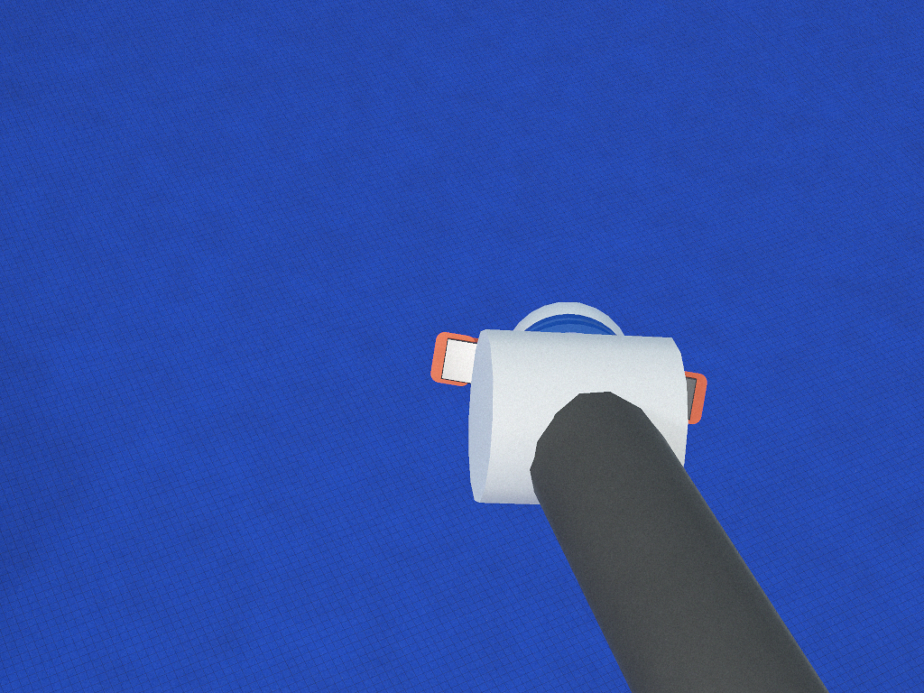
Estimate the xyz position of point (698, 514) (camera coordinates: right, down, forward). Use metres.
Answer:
(0.065, 0.046, 0.413)

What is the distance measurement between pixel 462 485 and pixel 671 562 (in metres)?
1.59

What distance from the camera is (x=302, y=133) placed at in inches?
94.60

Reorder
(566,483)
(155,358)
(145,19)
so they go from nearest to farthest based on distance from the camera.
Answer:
(566,483), (155,358), (145,19)

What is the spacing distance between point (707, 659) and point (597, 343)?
0.454 feet

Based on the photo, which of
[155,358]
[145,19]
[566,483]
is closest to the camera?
[566,483]

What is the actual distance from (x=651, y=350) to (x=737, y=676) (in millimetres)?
142

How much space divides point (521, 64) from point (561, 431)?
86.71 inches

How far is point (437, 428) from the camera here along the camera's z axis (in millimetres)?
2033

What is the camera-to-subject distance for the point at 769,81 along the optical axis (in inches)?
104.15

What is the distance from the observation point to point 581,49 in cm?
264.3

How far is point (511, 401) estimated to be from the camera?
0.46m

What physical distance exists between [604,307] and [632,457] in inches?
70.92

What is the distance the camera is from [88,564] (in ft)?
5.99

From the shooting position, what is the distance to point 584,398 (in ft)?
1.51

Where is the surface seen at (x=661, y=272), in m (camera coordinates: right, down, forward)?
(0.305, -0.112, 2.288)

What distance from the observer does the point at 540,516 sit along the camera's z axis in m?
1.96

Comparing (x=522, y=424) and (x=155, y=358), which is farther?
(x=155, y=358)

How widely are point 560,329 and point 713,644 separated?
209 millimetres

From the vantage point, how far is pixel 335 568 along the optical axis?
1.86m

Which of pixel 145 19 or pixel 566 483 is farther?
pixel 145 19

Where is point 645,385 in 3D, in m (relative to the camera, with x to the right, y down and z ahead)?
(0.057, 0.012, 0.465)
